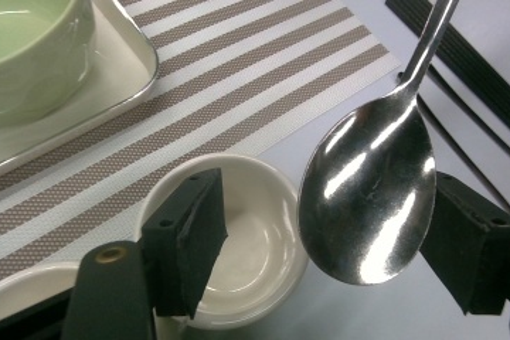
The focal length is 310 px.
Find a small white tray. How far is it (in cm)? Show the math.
Pixel: (118, 87)
Edge pixels: (20, 165), (136, 27)
Size in the image = √((136 - 20)² + (165 - 27)²) = 180 px
Real size ≈ 10.6 cm
Distance = focal length × real size / size in the image = 310 × 10.6 / 180 = 18.3 cm
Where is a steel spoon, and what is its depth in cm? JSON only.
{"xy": [367, 190], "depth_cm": 7.3}
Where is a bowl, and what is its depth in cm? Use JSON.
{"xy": [34, 85], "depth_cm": 13.6}
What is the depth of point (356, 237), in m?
0.073
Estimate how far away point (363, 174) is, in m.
0.074
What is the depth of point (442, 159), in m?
0.223
